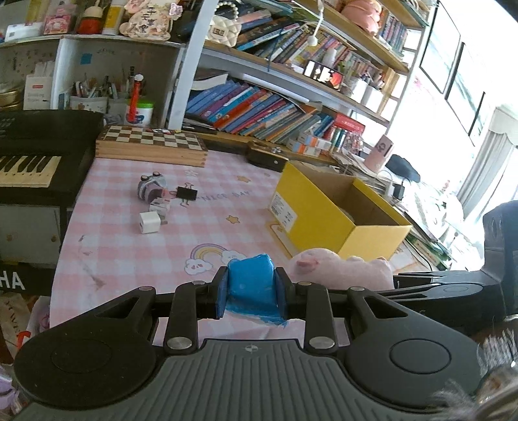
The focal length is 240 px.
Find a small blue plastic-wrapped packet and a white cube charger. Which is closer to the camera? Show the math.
Small blue plastic-wrapped packet: at (251, 283), depth ≈ 12.3 cm
White cube charger: at (149, 222), depth ≈ 34.2 cm
Compare the depths: 12.3 < 34.2
Closer to the camera: small blue plastic-wrapped packet
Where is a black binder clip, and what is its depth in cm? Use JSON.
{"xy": [187, 193], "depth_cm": 46.3}
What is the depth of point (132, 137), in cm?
52.9
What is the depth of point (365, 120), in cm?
118.5
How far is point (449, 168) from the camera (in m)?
2.02
